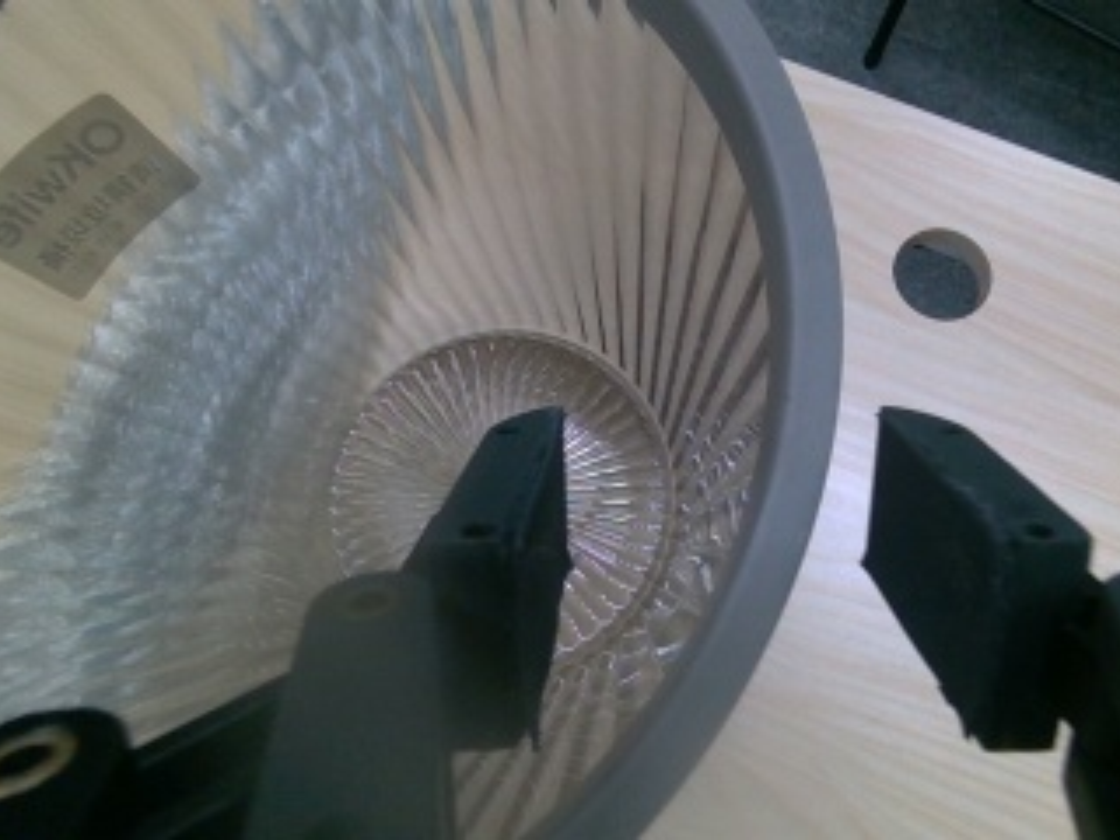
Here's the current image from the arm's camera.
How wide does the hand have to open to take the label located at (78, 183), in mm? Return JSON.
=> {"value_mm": 35}
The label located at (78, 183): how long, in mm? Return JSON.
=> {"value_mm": 49}
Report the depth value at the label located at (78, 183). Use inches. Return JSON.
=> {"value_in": 7.8}
